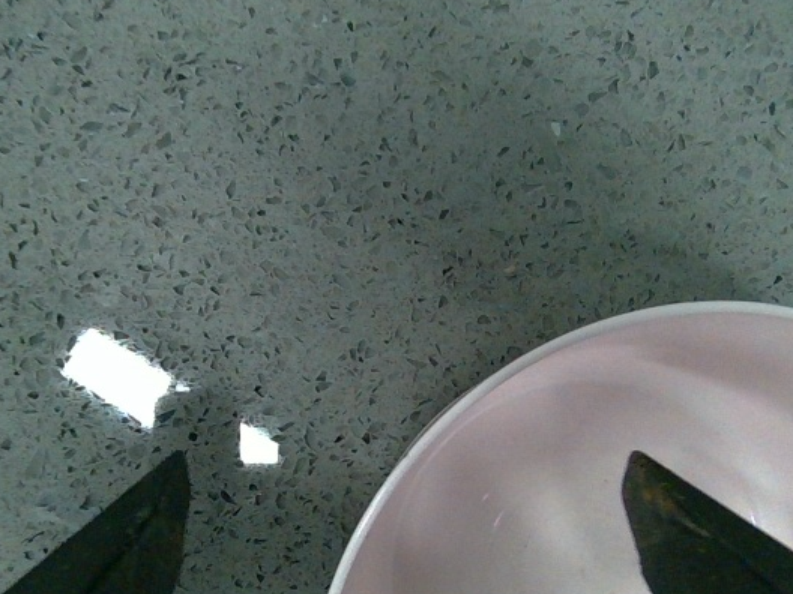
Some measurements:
Prompt: How far sideways must you move the gripper to be aligned with the plate at (x=490, y=564) in mm?
Response: 22 millimeters to the right

Prompt: From the fingertips, how far forward (along the gripper axis) is the plate at (x=490, y=564) in mm?
Response: About 8 millimeters

Prompt: To line the tool tip up with the plate at (x=490, y=564), do you move up or down in the image?
Response: Down

